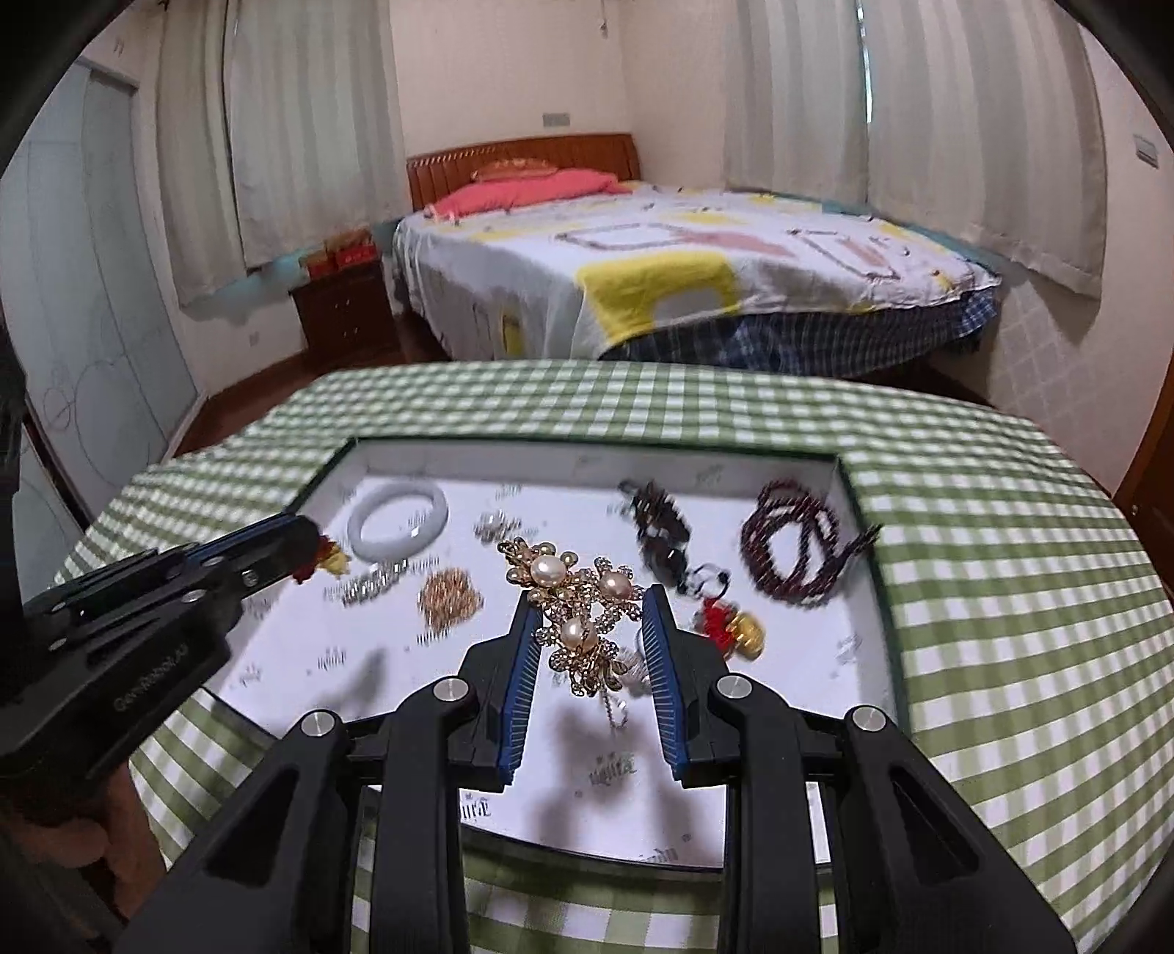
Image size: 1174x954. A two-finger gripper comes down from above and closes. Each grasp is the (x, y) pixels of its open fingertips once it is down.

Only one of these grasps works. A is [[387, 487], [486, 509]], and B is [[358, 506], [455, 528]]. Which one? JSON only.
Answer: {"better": "B", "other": "slips"}

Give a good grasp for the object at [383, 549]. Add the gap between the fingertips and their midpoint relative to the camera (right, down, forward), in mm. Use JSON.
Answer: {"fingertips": [[342, 534], [459, 508]], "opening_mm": 85, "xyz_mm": [-126, 20, 273]}

